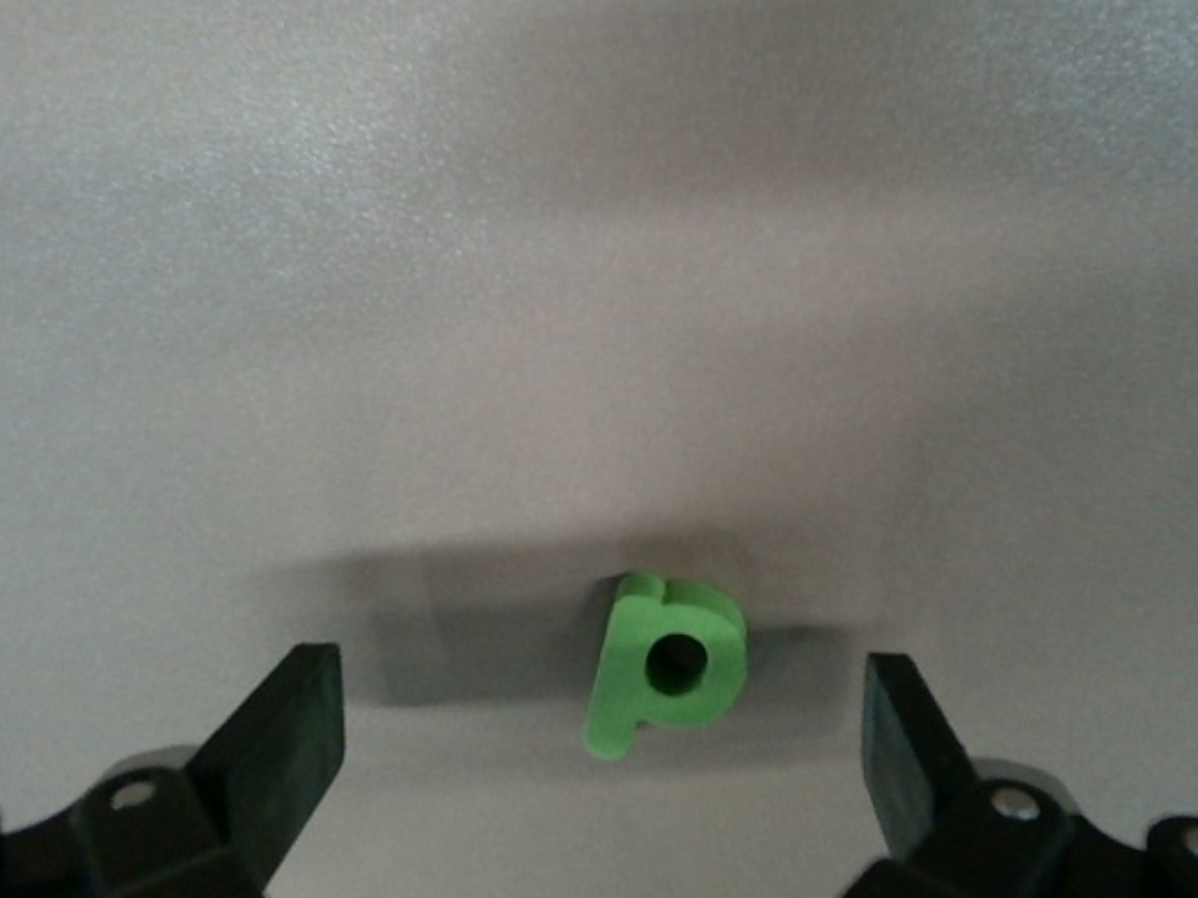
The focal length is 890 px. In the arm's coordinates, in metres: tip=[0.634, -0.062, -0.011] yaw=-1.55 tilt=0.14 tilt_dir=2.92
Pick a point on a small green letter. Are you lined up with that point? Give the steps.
Small green letter: pixel (670, 670)
Going straight down, the gripper lands at: (604, 693)
Gap right in the picture ≈ 0.012 m
Gap up in the picture ≈ 0.010 m
Picture right, in the arm's axes = (cos(yaw), sin(yaw)) = (cos(-1.55), sin(-1.55)) = (0.021, -1.000)
Picture up, in the arm's axes = (-sin(yaw), cos(yaw)) = (1.000, 0.021)
Move = gap right × picture right + gap up × picture up = 0.012 × (0.021, -1.000) + 0.010 × (1.000, 0.021) = (0.010, -0.012) m
Goal = tip + move = (0.634, -0.062) + (0.010, -0.012) = (0.644, -0.074) m
Length of the move = √(0.010² + (-0.012)²) = 0.016 m
Lined up (within 0.02 m)? 0.016 < 0.02, so yes
